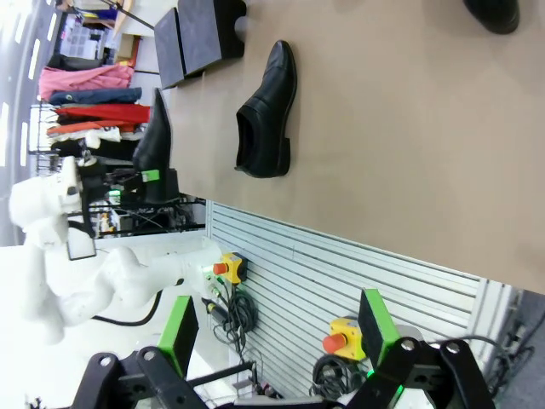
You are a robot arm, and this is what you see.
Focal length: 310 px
### what is distance of the spot at pixel 501,129 to the camera
Answer in centimetres.
The spot at pixel 501,129 sits about 28.4 cm away.

### ok so the spot at pixel 99,87 and the spot at pixel 513,110, which one is further away from the camera in this shot
The spot at pixel 99,87 lies farther out.

### Depth to the spot at pixel 186,44, please. Answer in centimetres.
Roughly 76.7 cm.

### Seen from the camera, which is farther off, the spot at pixel 165,55 or the spot at pixel 352,252?
The more distant is the spot at pixel 165,55.

### How far away does the spot at pixel 255,120 sit from the point where this was shot in centimetres?
Around 52.2 cm.

### The spot at pixel 99,87 to the spot at pixel 352,252, how far in centimetres?
They're about 198.4 cm apart.

